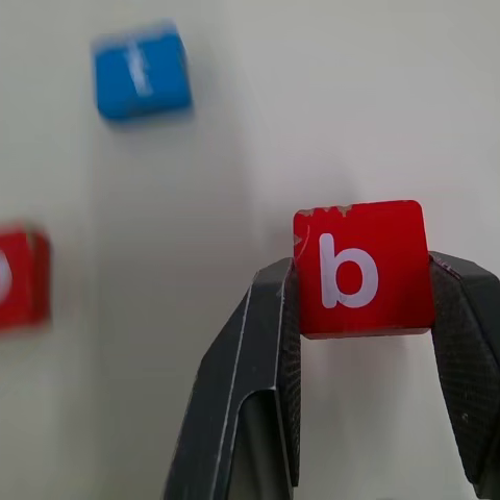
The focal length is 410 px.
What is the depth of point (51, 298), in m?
0.127
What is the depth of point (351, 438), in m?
0.095
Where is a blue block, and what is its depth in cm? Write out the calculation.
Position in the image: (141, 77)
Edge pixels: (95, 82), (185, 64)
Apparent span = √((185 − 95)² + (82 − 64)²) = 92 px
Real span ≈ 3.1 cm
Depth = focal length × real span ÷ apparent span = 410 × 3.1 ÷ 92 = 13.8 cm
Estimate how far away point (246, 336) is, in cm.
6.9
